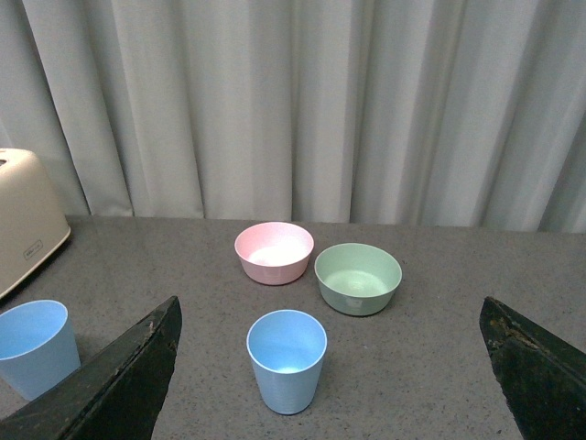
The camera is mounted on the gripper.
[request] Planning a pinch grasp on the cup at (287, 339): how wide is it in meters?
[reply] 0.07 m
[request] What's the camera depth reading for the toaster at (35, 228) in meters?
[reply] 0.55 m
